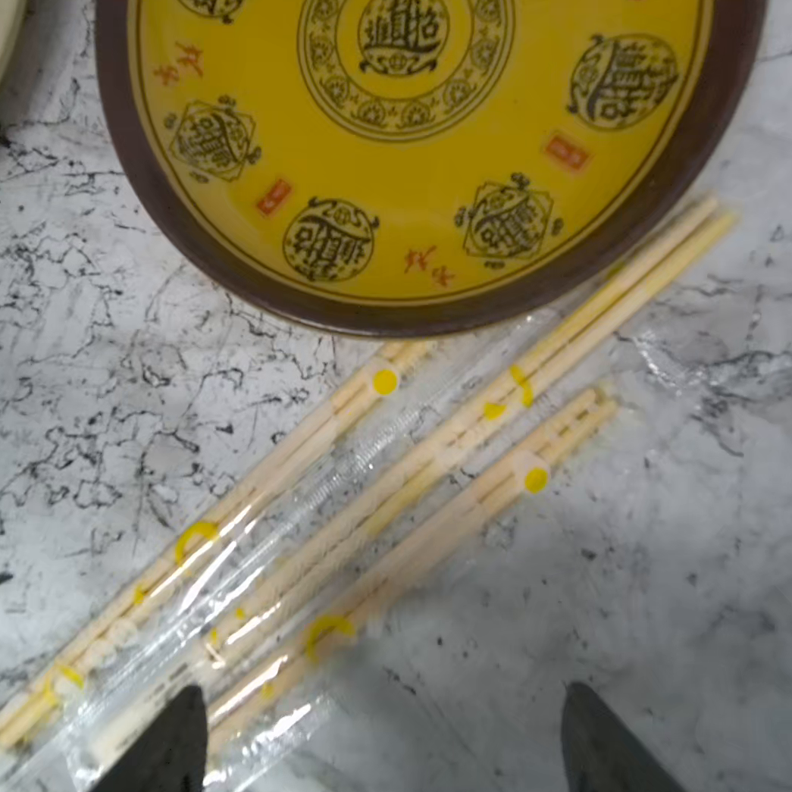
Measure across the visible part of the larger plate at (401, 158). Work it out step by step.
Physical size ≈ 13.2 cm
Edge pixels: (123, 162), (704, 162)
Size in pixels = 704 - 123 = 581 px
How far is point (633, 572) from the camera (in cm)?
11.9
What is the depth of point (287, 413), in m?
0.133
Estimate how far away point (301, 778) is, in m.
0.126
